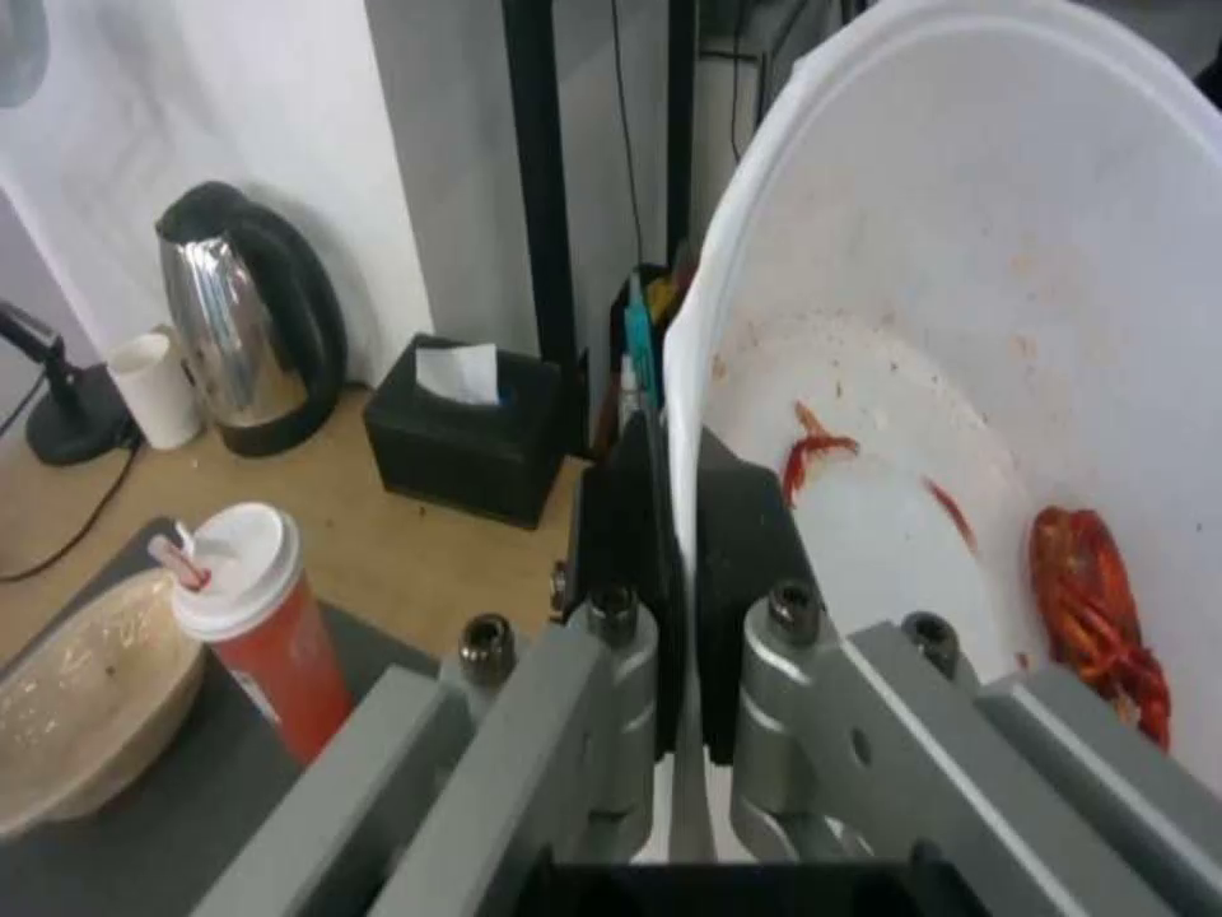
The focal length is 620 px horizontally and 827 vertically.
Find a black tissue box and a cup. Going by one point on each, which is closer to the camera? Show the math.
Black tissue box: pixel (477, 460), depth ≈ 67.6 cm
Cup: pixel (256, 615), depth ≈ 43.3 cm
Depths: 43.3 < 67.6
Closer: cup
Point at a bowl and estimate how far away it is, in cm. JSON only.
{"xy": [96, 702], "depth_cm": 57.4}
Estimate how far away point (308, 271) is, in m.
0.706
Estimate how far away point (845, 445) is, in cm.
19.8
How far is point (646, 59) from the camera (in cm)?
117.5
